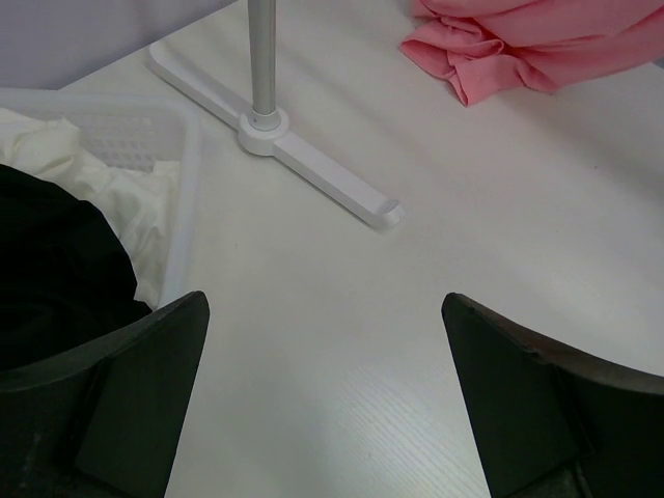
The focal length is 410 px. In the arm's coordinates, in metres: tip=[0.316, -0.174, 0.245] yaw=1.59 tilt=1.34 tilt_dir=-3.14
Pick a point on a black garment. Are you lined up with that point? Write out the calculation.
Black garment: at (67, 280)
Spot straight below the gripper: (312, 394)
Gap right in the picture ≈ -0.167 m
Gap up in the picture ≈ 0.053 m
Picture right, in the arm's axes = (cos(yaw), sin(yaw)) = (cos(1.59), sin(1.59)) = (-0.019, 1.000)
Picture up, in the arm's axes = (-sin(yaw), cos(yaw)) = (-1.000, -0.019)
Move = gap right × picture right + gap up × picture up = -0.167 × (-0.019, 1.000) + 0.053 × (-1.000, -0.019) = (-0.050, -0.168) m
New position = tip + move = (0.316, -0.174) + (-0.050, -0.168) = (0.266, -0.342) m
Distance to move = √((-0.050)² + (-0.168)²) = 0.175 m
Lined up (within 0.02 m)? 0.175 ≥ 0.02, so no
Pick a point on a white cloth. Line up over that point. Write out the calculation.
White cloth: at (137, 201)
Spot straight below the gripper: (312, 394)
Gap right in the picture ≈ -0.148 m
Gap up in the picture ≈ 0.136 m
Picture right, in the arm's axes = (cos(yaw), sin(yaw)) = (cos(1.59), sin(1.59)) = (-0.019, 1.000)
Picture up, in the arm's axes = (-sin(yaw), cos(yaw)) = (-1.000, -0.019)
Move = gap right × picture right + gap up × picture up = -0.148 × (-0.019, 1.000) + 0.136 × (-1.000, -0.019) = (-0.133, -0.151) m
New position = tip + move = (0.316, -0.174) + (-0.133, -0.151) = (0.183, -0.325) m
Distance to move = √((-0.133)² + (-0.151)²) = 0.201 m
Lined up before moving (within 0.02 m)? 0.201 ≥ 0.02, so no
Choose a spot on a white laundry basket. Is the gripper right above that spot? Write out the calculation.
White laundry basket: at (132, 132)
Spot straight below the gripper: (312, 394)
Gap right in the picture ≈ -0.172 m
Gap up in the picture ≈ 0.213 m
Picture right, in the arm's axes = (cos(yaw), sin(yaw)) = (cos(1.59), sin(1.59)) = (-0.019, 1.000)
Picture up, in the arm's axes = (-sin(yaw), cos(yaw)) = (-1.000, -0.019)
Move = gap right × picture right + gap up × picture up = -0.172 × (-0.019, 1.000) + 0.213 × (-1.000, -0.019) = (-0.210, -0.176) m
New position = tip + move = (0.316, -0.174) + (-0.210, -0.176) = (0.106, -0.350) m
Distance to move = √((-0.210)² + (-0.176)²) = 0.274 m
Lined up (within 0.02 m)? 0.274 ≥ 0.02, so no
